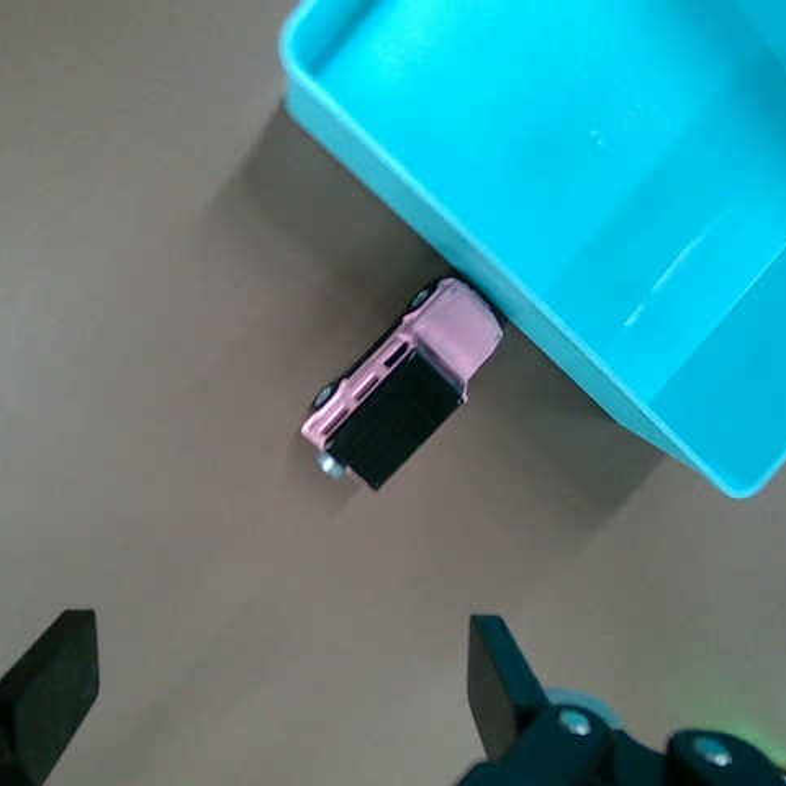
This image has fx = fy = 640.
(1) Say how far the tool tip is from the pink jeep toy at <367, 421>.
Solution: The gap is 18.5 centimeters.
